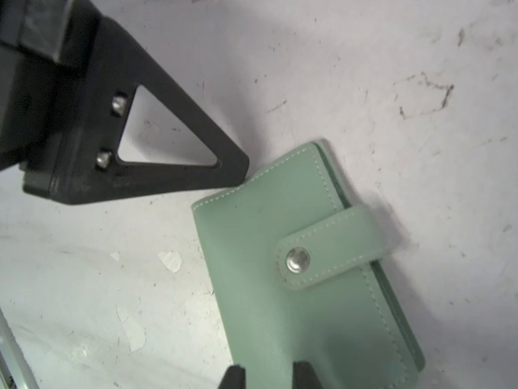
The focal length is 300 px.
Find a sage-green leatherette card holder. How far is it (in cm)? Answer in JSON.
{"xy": [322, 315], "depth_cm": 12.8}
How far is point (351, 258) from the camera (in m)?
0.12
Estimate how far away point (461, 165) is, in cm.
12.8
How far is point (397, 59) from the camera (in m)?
0.15
